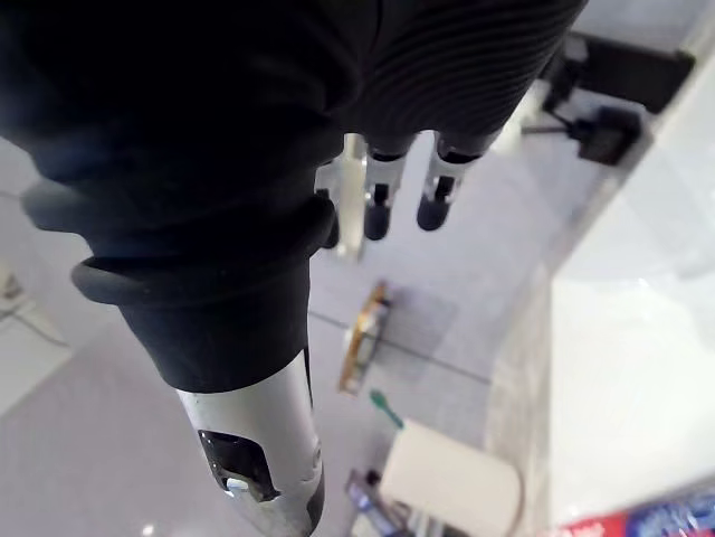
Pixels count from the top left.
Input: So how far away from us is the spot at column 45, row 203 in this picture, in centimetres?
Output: ~4.9 cm
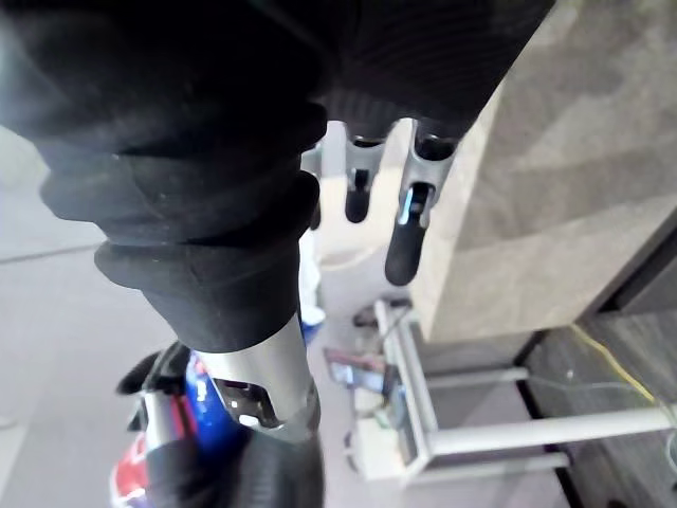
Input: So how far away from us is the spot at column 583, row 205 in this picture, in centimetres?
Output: ~19.0 cm
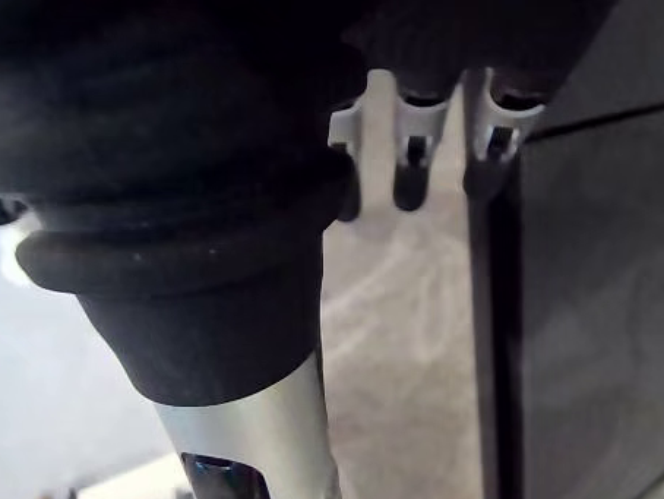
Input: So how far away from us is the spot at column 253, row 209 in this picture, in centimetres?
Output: ~5.8 cm
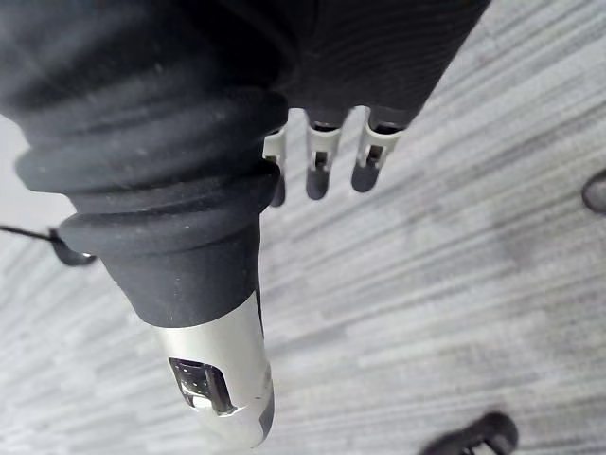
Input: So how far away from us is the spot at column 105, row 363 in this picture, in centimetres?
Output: ~116.7 cm
